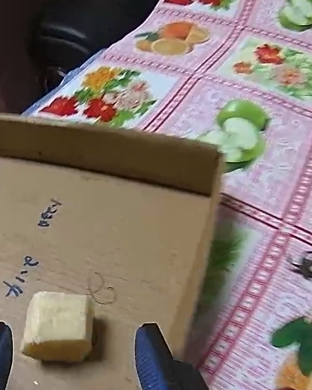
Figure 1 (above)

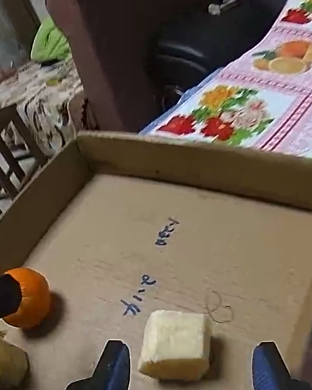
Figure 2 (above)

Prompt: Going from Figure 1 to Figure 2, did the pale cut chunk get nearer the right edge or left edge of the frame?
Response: right edge

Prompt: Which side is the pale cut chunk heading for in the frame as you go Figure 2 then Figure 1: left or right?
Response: left

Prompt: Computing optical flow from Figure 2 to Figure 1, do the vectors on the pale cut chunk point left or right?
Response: left

